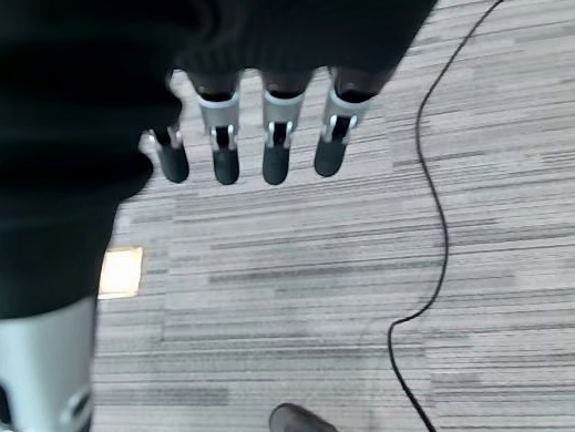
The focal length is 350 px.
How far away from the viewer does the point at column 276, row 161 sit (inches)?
7.5 inches
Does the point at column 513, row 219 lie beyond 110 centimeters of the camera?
no
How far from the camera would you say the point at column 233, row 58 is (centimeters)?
8.4 centimeters
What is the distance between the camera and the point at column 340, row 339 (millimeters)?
593 millimeters
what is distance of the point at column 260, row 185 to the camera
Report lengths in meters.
0.738 meters
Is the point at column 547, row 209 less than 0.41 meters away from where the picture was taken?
no
